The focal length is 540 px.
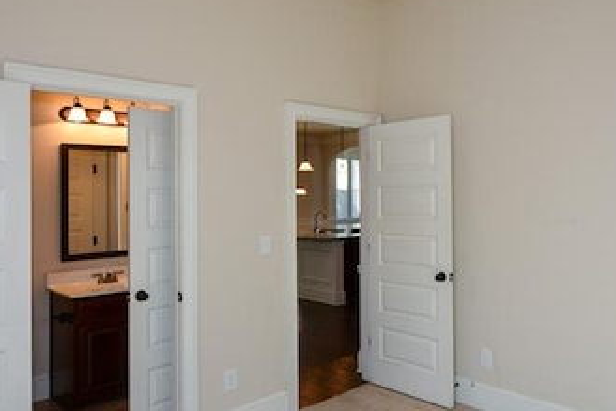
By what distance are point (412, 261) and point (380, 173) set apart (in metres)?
0.76

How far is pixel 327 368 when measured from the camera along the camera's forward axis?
4957mm

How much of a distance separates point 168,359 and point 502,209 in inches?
95.7

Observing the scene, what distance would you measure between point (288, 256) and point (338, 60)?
158 centimetres

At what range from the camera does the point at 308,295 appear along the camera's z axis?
26.7 feet

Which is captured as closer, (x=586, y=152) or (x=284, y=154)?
(x=586, y=152)

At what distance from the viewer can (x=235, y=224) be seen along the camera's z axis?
3642 millimetres

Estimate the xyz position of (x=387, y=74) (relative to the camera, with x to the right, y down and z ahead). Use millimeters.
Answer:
(690, -1115, 4475)

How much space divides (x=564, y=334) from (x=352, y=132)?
7492 millimetres

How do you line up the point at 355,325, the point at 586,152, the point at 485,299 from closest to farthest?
1. the point at 586,152
2. the point at 485,299
3. the point at 355,325

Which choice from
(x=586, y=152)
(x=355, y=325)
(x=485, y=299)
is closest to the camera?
(x=586, y=152)

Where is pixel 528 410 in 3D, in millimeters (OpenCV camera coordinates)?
(1494, 1372, 3547)

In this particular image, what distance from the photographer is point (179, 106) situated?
3398 mm

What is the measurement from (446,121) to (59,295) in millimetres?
3175

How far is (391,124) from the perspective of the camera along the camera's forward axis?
13.8 feet

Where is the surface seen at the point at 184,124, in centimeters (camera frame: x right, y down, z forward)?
(-73, -50, 340)

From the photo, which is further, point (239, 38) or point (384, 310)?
point (384, 310)

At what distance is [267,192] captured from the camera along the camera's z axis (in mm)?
3802

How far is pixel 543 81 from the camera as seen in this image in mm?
3414

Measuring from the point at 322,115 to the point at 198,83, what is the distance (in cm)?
105

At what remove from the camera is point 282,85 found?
387 centimetres

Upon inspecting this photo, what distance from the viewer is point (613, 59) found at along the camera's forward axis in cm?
305
